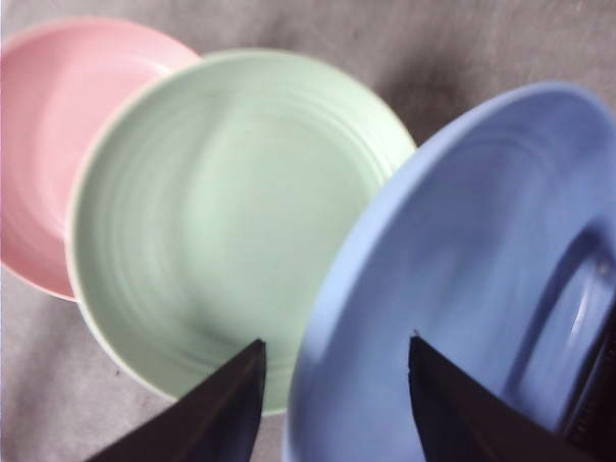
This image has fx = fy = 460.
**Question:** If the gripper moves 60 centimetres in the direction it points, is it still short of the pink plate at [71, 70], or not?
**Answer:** No.

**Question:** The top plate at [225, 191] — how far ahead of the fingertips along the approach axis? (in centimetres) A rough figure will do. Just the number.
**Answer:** 15

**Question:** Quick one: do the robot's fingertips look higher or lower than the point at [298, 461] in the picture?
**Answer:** Higher.

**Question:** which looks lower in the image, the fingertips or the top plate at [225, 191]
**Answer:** The fingertips.

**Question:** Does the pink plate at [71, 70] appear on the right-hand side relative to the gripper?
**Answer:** No.

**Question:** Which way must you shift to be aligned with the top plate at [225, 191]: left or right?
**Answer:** left

